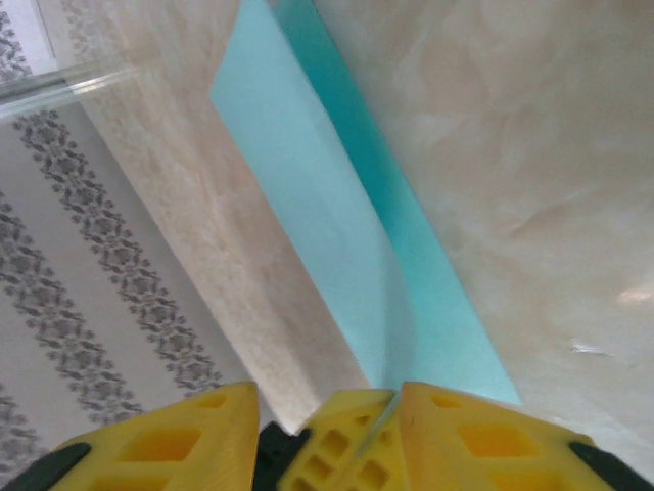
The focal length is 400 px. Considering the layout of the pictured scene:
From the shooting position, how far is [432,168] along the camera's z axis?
0.473 ft

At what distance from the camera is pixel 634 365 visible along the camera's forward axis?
4.78 inches

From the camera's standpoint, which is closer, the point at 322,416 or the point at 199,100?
the point at 322,416

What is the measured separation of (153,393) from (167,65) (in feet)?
1.866

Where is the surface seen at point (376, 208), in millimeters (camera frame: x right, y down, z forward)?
(22, -19, 180)

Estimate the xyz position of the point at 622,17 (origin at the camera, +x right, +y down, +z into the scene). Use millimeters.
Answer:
(62, -49, 83)

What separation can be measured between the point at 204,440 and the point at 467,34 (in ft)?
0.384

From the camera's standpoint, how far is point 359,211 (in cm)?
19.0

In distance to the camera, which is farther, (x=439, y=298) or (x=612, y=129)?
(x=439, y=298)

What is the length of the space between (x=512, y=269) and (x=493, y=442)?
81 millimetres

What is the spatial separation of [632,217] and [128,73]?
407 millimetres

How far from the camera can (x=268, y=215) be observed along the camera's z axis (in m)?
0.281

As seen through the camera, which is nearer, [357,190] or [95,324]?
[357,190]

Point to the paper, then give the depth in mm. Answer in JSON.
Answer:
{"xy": [307, 174], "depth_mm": 209}

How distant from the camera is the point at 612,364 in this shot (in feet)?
0.417

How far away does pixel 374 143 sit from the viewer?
0.160 metres

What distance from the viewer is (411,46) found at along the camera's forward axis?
12.6 centimetres

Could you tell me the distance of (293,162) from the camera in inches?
8.34
